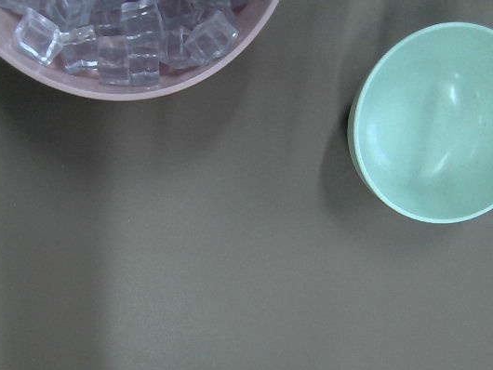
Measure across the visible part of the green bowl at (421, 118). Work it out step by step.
Actual size ~ 12.7 cm
Edge pixels: (420, 31), (420, 219)
Size in the image = 219 - 31 = 188 px
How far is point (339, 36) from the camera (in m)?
0.331
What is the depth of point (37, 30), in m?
0.266
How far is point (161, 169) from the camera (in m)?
0.339
